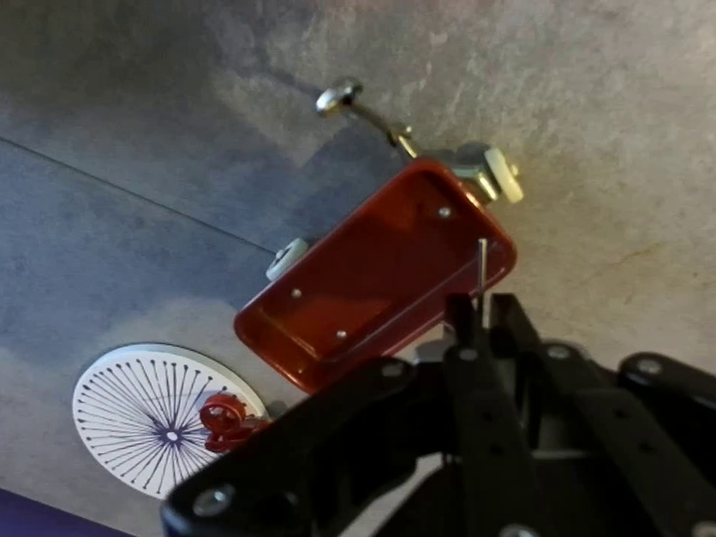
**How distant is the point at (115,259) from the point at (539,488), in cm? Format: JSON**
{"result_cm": 22.2}

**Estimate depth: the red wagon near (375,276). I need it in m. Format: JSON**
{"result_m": 0.200}

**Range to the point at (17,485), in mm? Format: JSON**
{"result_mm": 339}

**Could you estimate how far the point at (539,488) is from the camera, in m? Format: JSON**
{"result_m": 0.076}

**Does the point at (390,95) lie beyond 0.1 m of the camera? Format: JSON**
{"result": true}

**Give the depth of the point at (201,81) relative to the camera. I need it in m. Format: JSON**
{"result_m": 0.207}

